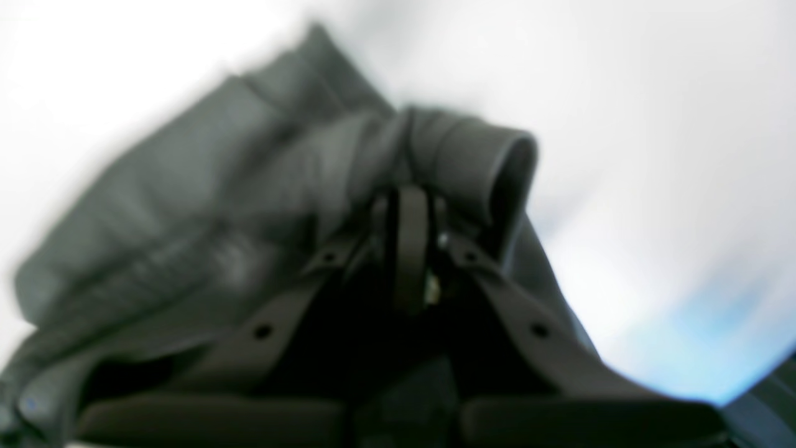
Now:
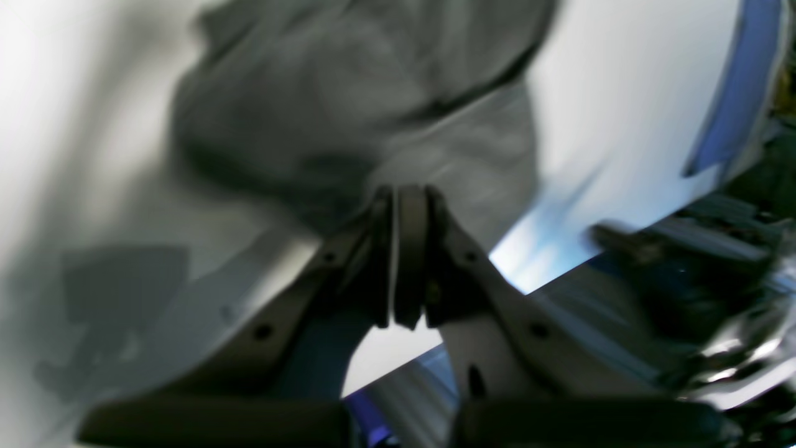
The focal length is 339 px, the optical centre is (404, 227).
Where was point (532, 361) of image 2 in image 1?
on the gripper
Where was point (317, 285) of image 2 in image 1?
on the gripper
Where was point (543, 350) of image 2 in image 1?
on the gripper
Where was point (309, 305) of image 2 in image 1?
on the gripper
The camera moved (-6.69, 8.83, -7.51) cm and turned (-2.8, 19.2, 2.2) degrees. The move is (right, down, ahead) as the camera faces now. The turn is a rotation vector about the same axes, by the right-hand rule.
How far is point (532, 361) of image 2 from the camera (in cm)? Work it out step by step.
In image 1: it moves with the camera, so can't triangulate
Estimated depth ≈ 5.8 cm
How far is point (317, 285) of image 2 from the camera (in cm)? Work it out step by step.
In image 1: it moves with the camera, so can't triangulate
Estimated depth ≈ 7.9 cm
